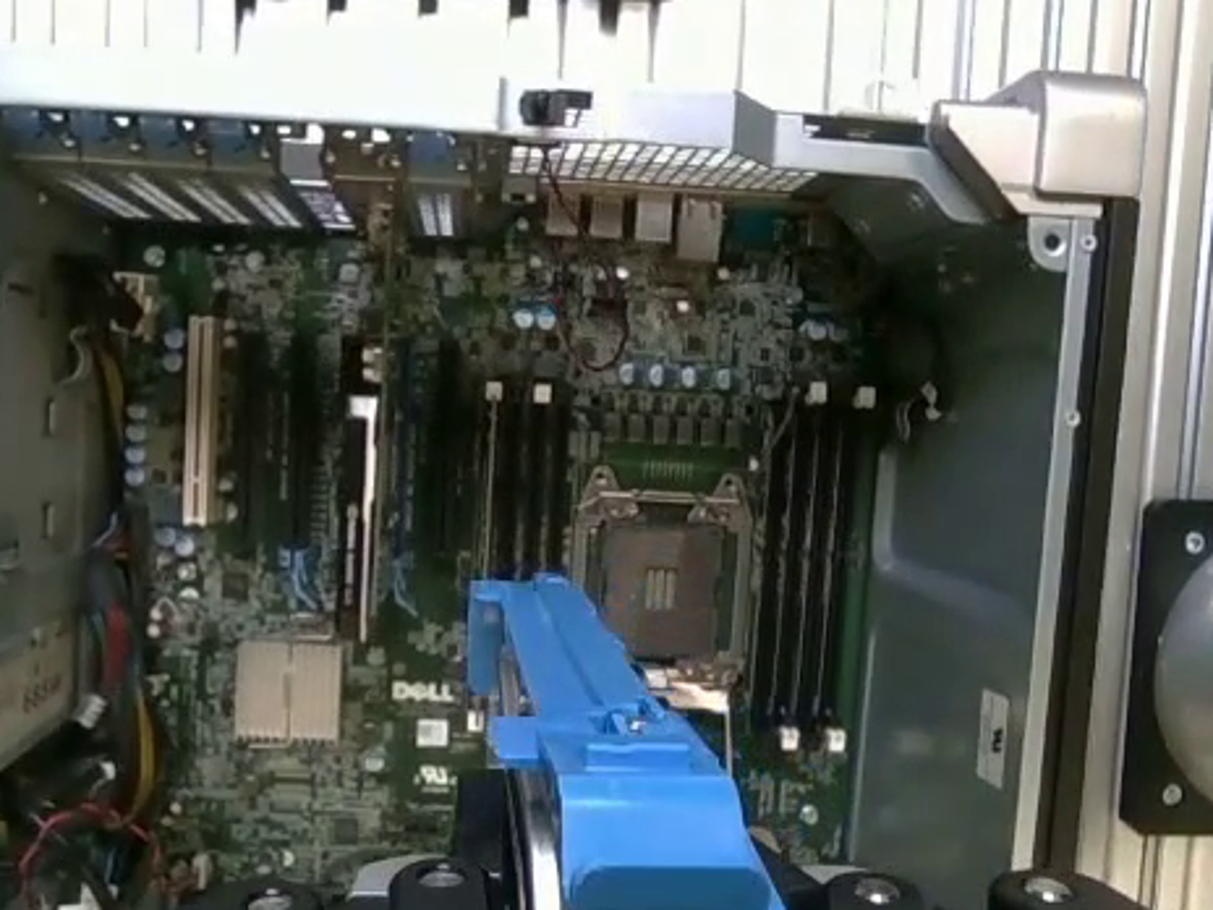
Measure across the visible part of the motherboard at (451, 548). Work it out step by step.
Real span ≈ 30.7 cm
Endpoints: (150, 566), (863, 524)
Span in pixels = √((863 - 150)² + (566 - 524)²) = 714 px
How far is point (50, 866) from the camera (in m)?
0.395
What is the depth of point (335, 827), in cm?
45.4
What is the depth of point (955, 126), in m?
0.294
